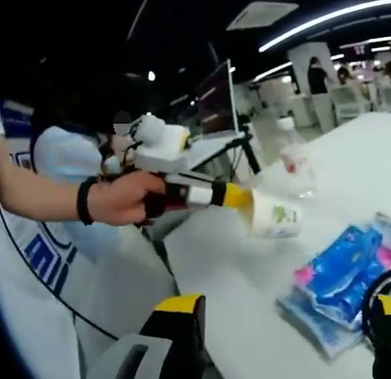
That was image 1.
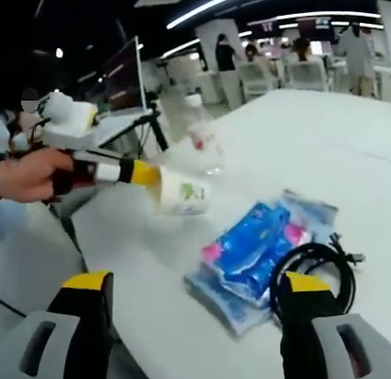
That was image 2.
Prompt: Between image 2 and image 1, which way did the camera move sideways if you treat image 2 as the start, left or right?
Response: Left

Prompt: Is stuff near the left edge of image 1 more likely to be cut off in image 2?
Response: Yes

